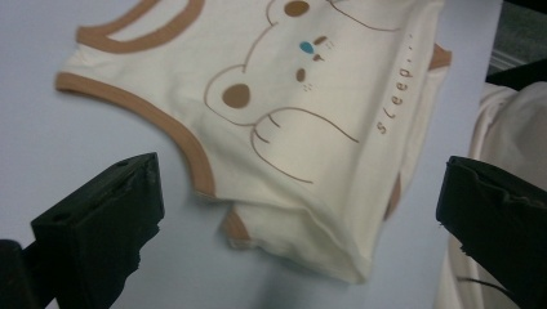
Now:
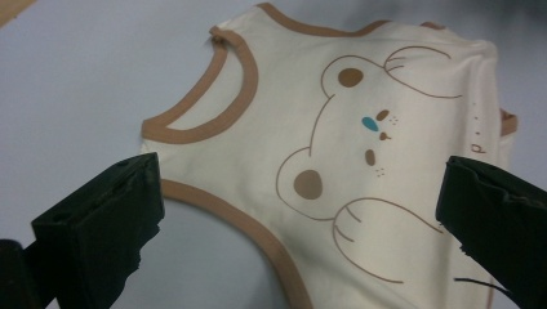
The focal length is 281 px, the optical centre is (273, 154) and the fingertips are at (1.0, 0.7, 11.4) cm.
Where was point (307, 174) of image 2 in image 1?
[237, 87]
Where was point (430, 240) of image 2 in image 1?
[345, 148]
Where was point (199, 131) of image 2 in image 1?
[136, 44]
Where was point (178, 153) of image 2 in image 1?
[112, 60]
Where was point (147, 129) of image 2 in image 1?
[83, 35]
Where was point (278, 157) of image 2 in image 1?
[211, 71]
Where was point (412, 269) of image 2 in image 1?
[323, 171]
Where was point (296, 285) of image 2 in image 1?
[205, 175]
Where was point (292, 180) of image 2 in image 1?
[221, 91]
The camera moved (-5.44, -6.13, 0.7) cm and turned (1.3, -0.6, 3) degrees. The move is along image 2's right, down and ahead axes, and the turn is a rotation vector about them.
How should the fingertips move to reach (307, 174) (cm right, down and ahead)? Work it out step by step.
In image 1: (237, 87)
Lens distortion: small
With the camera's turn undone = (237, 87) rotated by (-1.3, 0.6, -3) degrees = (237, 96)
Shift in y = 96 - 174 = -78 px
Pixels from centre = 96 - 154 = -58 px
Depth = (focal length · move down - pixels from centre · move ahead) / shift = (281 · (-6.13) - (-58) · 0.7) / (-78) = (-1722.53 - (-40.6)) / (-78) = -1681.93 / (-78) = 21.6 cm
Right of the camera = (x - centre x) · depth / focal length = (307 - 273) · 21.6 / 281 = 2.6 cm
Down from the camera = (y - centre y) · depth / focal length = (174 - 154) · 21.6 / 281 = 1.5 cm
Offset = (right, down, depth) - fingertips = (2.6, 1.5, 21.6) - (1.0, 0.7, 11.4) = (1.6, 0.8, 10.2) cm
Between the fingers? no
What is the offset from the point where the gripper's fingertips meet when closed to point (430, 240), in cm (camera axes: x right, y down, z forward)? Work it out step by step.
In image 1: (345, 148)
Lens distortion: small
With the camera's turn undone = (345, 148) rotated by (-1.3, 0.6, -3) degrees = (348, 151)
Shift in y = 151 - 240 = -89 px
Pixels from centre = 151 - 154 = -3 px
Depth = (focal length · move down - pixels from centre · move ahead) / shift = (281 · (-6.13) - (-3) · 0.7) / (-89) = (-1722.53 - (-2.1)) / (-89) = -1720.43 / (-89) = 19.3 cm
Right of the camera = (x - centre x) · depth / focal length = (430 - 273) · 19.3 / 281 = 10.8 cm
Down from the camera = (y - centre y) · depth / focal length = (240 - 154) · 19.3 / 281 = 5.9 cm
Offset = (right, down, depth) - fingertips = (10.8, 5.9, 19.3) - (1.0, 0.7, 11.4) = (9.8, 5.2, 7.9) cm
Between the fingers? no
